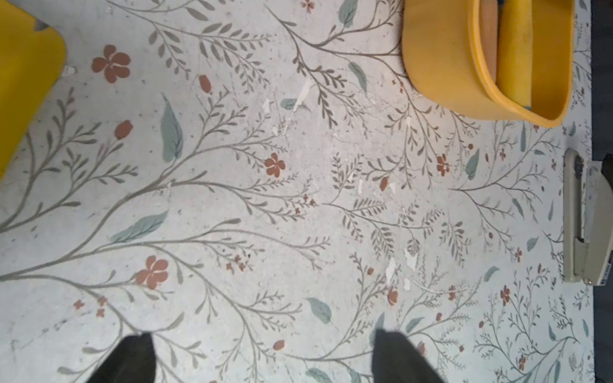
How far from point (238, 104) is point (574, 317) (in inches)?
20.72

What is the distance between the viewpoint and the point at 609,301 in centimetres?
62.0

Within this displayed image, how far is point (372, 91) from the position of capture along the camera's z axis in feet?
0.901

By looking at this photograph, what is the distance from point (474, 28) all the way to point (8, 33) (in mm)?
246

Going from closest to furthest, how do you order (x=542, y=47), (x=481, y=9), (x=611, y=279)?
(x=481, y=9)
(x=542, y=47)
(x=611, y=279)

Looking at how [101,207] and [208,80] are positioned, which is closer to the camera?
[101,207]

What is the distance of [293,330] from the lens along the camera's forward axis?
23.7cm

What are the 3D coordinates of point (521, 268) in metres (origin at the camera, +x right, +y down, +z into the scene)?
(0.220, 0.071, 0.438)

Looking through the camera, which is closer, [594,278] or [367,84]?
[367,84]

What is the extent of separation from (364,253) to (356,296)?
27mm

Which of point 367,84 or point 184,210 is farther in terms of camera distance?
point 367,84

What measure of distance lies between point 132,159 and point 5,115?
53mm

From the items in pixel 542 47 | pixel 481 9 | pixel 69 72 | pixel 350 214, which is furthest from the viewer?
pixel 542 47

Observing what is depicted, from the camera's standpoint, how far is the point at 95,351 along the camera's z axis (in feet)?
0.537

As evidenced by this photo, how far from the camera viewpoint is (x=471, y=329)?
1.227 ft

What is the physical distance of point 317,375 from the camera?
0.253 meters

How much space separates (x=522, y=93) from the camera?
30.2 centimetres

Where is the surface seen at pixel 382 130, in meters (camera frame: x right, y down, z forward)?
(0.054, -0.043, 0.284)

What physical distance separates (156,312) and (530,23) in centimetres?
32.6

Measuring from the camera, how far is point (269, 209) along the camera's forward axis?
221 mm

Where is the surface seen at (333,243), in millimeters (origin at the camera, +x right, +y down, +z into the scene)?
(16, 30, 257)

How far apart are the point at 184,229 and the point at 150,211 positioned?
2.0 cm

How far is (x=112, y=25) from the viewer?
0.156 m
